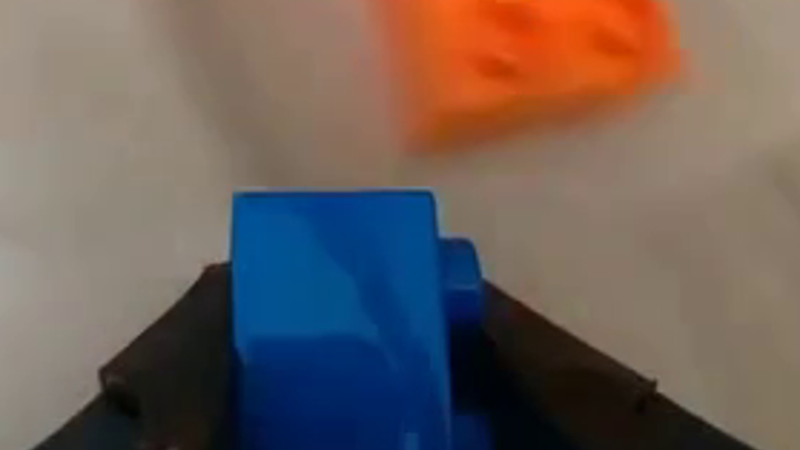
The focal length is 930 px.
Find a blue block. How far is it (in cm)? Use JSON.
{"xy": [342, 368], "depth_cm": 8.0}
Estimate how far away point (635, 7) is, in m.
0.114
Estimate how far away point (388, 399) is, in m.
0.080
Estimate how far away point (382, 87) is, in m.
0.129
